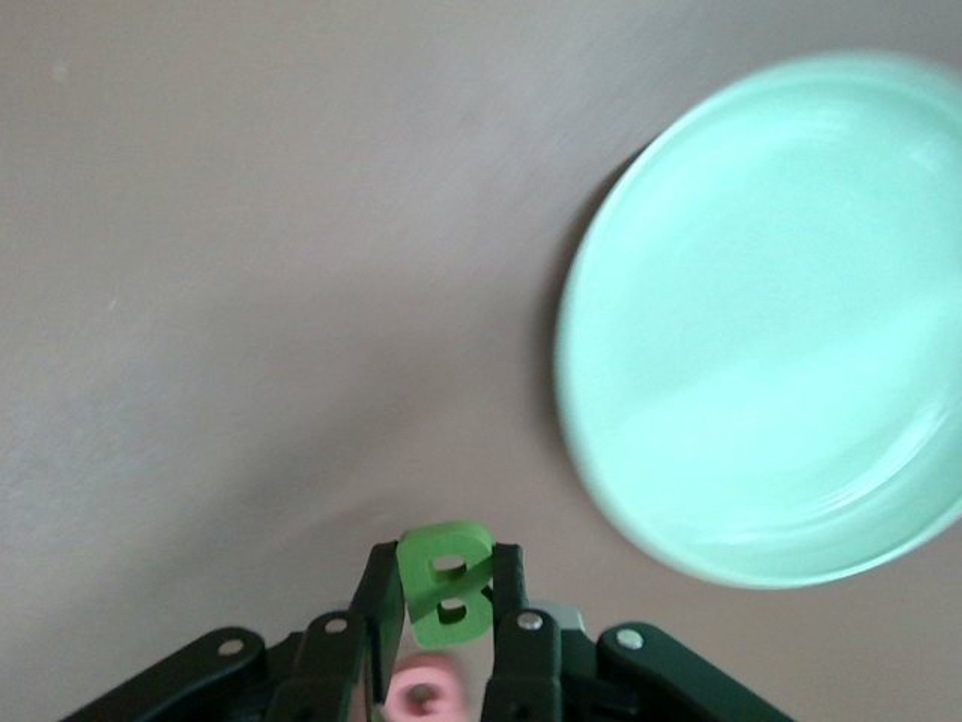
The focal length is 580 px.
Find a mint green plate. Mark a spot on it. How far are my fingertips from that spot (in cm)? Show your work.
Where the fingertips would meet: at (446, 575), depth ≈ 16.4 cm
Mint green plate: at (759, 349), depth ≈ 24.1 cm
Forward = object depth - fingertip depth = 24.1 - 16.4 = 7.7 cm
Right of the fingertips ≈ 12.5 cm
Down from the fingertips ≈ -6.5 cm
Total distance = √(forward² + right² + down²) = √(7.7² + 12.5² + (-6.5)²) = 16.1 cm
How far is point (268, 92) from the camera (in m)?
0.209
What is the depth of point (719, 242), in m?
0.231
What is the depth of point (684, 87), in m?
0.223
